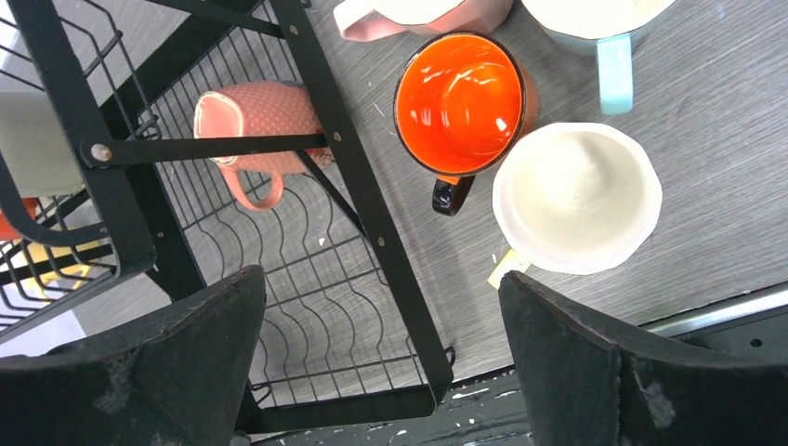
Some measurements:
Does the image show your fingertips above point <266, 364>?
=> yes
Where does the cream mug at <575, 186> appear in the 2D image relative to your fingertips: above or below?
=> above
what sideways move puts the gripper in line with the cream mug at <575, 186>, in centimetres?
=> 14 right
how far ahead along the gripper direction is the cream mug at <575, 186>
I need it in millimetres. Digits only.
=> 136
